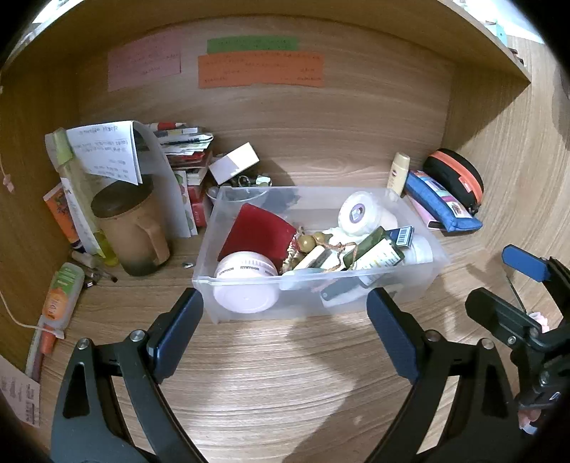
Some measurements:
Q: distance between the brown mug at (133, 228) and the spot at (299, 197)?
21.6 cm
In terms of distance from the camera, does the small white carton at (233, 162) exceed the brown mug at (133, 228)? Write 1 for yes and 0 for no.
1
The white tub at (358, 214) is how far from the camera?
27.6 cm
